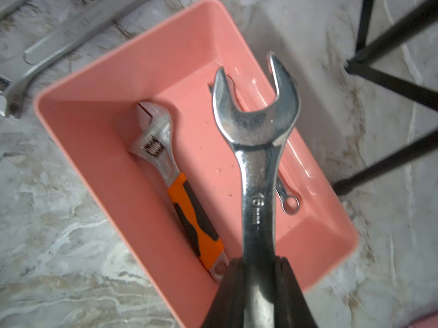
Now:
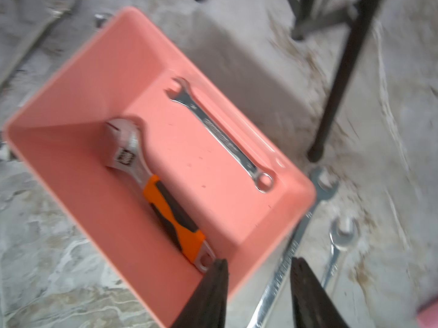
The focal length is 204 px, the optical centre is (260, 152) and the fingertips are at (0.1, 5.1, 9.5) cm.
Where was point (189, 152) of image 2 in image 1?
[222, 158]
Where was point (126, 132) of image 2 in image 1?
[160, 121]
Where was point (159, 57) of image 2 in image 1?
[214, 49]
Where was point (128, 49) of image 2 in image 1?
[190, 37]
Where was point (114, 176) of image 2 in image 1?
[136, 164]
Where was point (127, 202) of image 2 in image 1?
[147, 194]
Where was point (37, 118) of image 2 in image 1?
[73, 92]
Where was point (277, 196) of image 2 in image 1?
[298, 220]
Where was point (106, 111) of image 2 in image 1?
[140, 92]
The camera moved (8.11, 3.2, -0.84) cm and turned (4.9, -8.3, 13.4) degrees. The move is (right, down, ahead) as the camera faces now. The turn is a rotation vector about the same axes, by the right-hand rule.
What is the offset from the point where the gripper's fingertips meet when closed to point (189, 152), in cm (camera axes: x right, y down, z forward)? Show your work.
Match in image 1: (222, 158)
Lens distortion: small
Corrected for the turn = (222, 158) rotated by (-4.9, 8.3, -13.4) degrees = (256, 180)
Parallax in x = 256 - 189 = 67 px
Pixels from centre = 256 - 260 = -4 px
Depth = (focal length * move right - pixels from centre * move ahead) / parallax = (204 * 8.11 - (-4) * (-0.84)) / 67 = (1654.44 - 3.36) / 67 = 1651.08 / 67 = 24.6 cm
Right of the camera = (x - centre x) * depth / focal length = (189 - 260) * 24.6 / 204 = -8.6 cm
Down from the camera = (y - centre y) * depth / focal length = (152 - 152) * 24.6 / 204 = 0.0 cm
From the fingertips = (right, down, depth) - fingertips = (-8.6, 0.0, 24.6) - (0.1, 5.1, 9.5) = (-8.7, -5.1, 15.1) cm
Is that point where the fingertips would close? no
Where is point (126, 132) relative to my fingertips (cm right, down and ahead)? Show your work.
Match in image 1: (160, 121)
Lens distortion: small
Corrected for the turn = (160, 121) rotated by (-4.9, 8.3, -13.4) degrees = (192, 159)
Parallax in x = 192 - 126 = 66 px
Pixels from centre = 192 - 260 = -68 px
Depth = (focal length * move right - pixels from centre * move ahead) / parallax = (204 * 8.11 - (-68) * (-0.84)) / 66 = (1654.44 - 57.12) / 66 = 1597.32 / 66 = 24.2 cm
Right of the camera ~ -15.9 cm
Down from the camera ~ -2.2 cm
From the fingertips = (right, down, depth) - fingertips = (-15.9, -2.2, 24.2) - (0.1, 5.1, 9.5) = (-16.0, -7.3, 14.7) cm
Is that point where the fingertips would close? no
